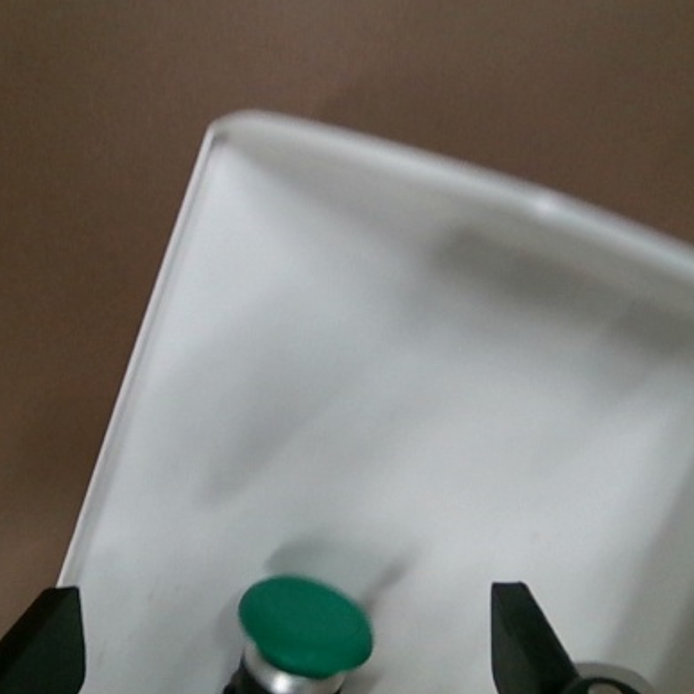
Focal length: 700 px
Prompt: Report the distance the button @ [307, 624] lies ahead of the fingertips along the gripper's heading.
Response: Around 29mm to go.

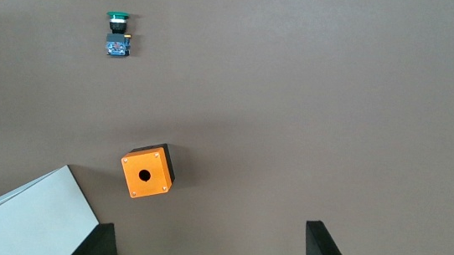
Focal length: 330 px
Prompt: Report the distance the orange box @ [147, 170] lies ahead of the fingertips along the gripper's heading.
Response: Around 412mm to go.

